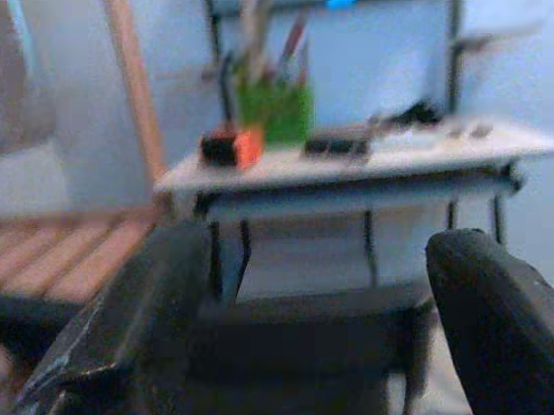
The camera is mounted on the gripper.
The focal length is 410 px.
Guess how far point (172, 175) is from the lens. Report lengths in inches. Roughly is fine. Somewhere near 30 inches.
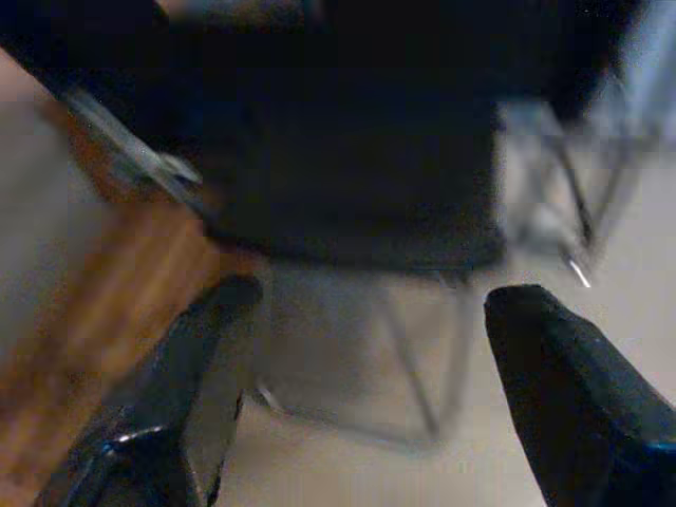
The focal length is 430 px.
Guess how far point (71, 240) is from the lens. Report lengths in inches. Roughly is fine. Somewhere near 33 inches.
